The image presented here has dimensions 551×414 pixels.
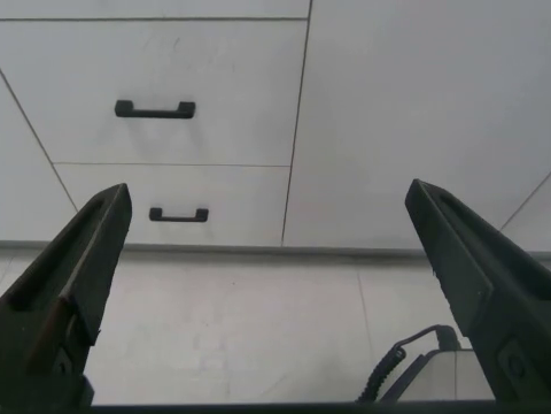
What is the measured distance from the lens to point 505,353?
8.6 cm

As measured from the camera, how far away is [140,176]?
1.925 ft

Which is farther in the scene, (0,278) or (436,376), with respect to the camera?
(0,278)

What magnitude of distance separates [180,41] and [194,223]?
342mm

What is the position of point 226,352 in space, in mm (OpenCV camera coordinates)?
(-95, 282, 717)

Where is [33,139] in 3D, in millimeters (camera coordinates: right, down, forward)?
(-356, -99, 522)

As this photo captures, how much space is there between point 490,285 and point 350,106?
44.1cm

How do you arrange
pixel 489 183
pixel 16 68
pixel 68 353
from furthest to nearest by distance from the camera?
pixel 489 183, pixel 16 68, pixel 68 353

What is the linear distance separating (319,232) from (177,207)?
0.267 meters

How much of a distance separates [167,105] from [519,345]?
18.89 inches

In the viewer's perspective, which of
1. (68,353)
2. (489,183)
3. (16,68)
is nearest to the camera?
(68,353)

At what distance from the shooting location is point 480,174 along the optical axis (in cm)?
60.8

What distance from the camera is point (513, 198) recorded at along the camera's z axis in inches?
25.79

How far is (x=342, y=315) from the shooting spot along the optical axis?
0.782m

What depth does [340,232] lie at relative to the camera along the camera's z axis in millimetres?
716

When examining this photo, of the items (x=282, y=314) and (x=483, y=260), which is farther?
(x=282, y=314)

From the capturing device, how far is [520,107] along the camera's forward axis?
1.689 feet

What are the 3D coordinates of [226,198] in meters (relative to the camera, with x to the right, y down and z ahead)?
(-0.084, -0.014, 0.632)

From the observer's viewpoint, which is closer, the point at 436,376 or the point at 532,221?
the point at 436,376

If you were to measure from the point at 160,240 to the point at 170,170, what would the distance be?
195mm

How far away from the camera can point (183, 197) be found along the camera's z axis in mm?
626

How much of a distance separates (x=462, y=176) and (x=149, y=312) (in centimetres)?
62.4

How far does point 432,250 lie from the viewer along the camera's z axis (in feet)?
0.385
